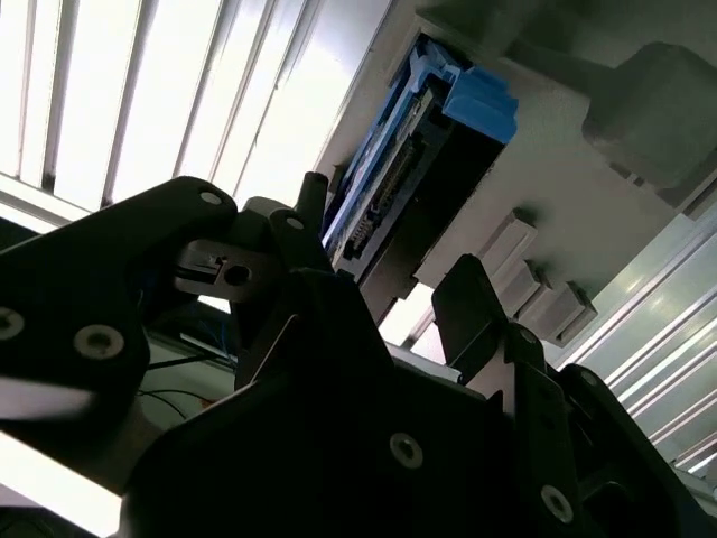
camera distance: the disk @ 394,185 less than point 323,304? Reply YES or NO.
NO.
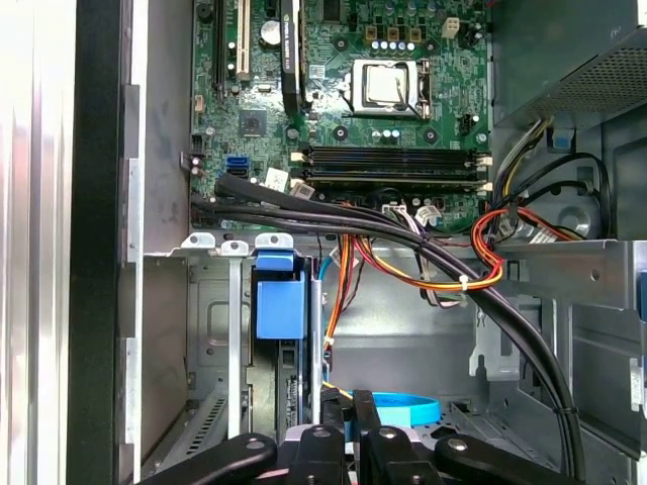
camera distance: point 549,84 less than point 627,280? Reply YES or NO.
NO.
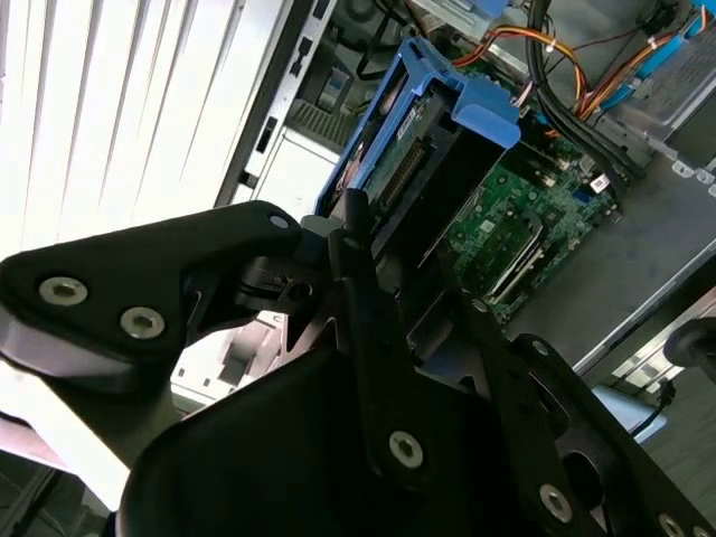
camera distance: point 242,135 less than point 96,251? Reply YES or NO.
NO.
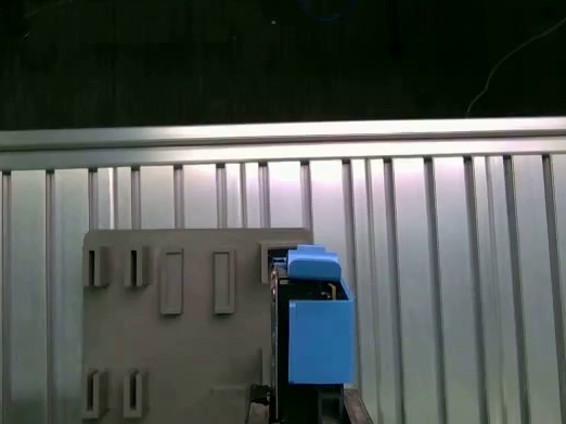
camera distance: the disk @ 318,330 less than point 22,67? Reply YES or NO.
YES.
